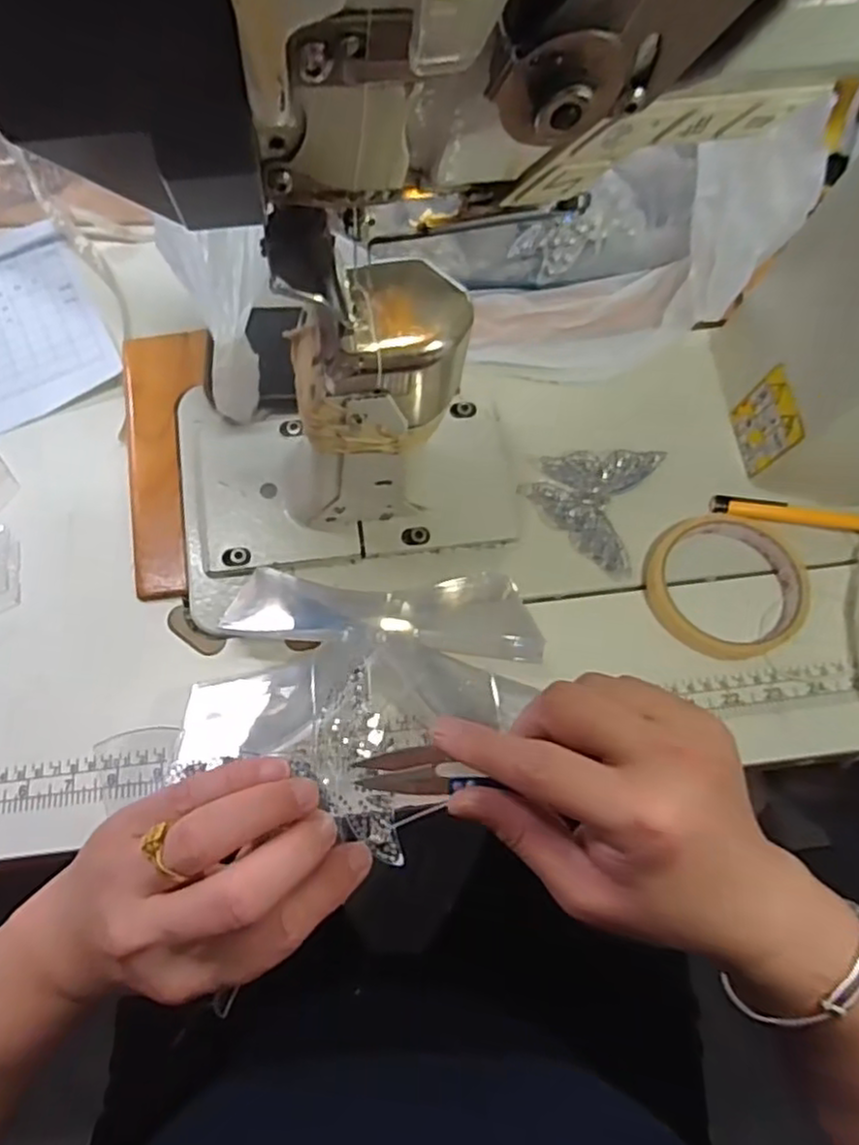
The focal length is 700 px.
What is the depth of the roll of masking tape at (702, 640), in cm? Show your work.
Opposite edges: (641, 586), (809, 586)
Actual size: about 10.3 cm
Size in the image = 809 - 641 = 168 px
Depth = focal length * actual size / size in the image = 700 * 10.3 / 168 = 42.9 cm
